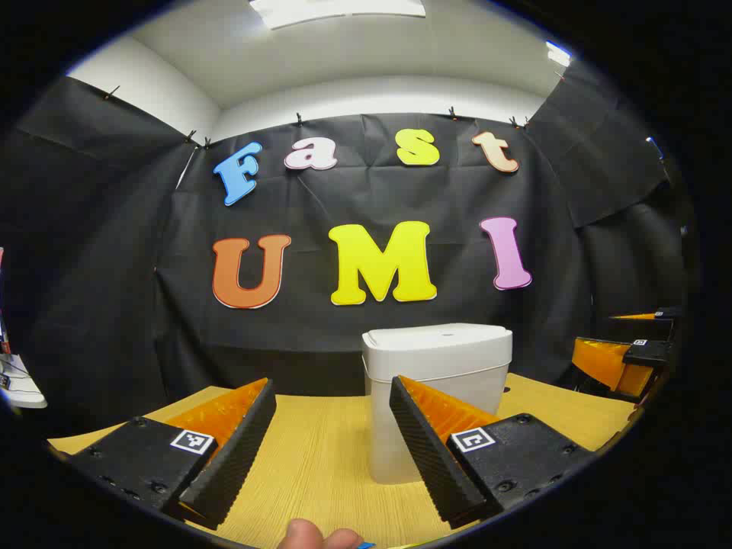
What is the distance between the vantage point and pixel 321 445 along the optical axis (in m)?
0.354

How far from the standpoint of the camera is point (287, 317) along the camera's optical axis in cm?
68.1

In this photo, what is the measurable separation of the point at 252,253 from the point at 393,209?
0.501 m

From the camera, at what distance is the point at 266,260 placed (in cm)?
73.2

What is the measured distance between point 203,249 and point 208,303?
227mm

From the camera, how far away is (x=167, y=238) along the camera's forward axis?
67.8 centimetres

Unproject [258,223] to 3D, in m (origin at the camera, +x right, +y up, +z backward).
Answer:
(-0.367, 0.206, -0.769)

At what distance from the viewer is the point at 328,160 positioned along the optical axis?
831 mm

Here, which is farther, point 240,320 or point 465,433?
point 240,320

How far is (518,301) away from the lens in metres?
0.711

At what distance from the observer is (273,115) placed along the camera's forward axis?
0.959 meters

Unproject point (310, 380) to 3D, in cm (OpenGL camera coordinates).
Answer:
(-15.3, -35.1, -63.2)

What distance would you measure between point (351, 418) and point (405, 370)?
1.248ft

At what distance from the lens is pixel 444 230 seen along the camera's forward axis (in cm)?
76.4

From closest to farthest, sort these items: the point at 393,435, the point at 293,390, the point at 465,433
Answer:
the point at 465,433 → the point at 393,435 → the point at 293,390

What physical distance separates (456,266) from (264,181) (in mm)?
766

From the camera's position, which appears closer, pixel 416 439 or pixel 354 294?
pixel 416 439

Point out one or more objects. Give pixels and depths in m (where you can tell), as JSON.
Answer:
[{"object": "white desktop bin", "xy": [440, 358], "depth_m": 0.230}, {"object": "wooden table", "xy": [318, 465]}]
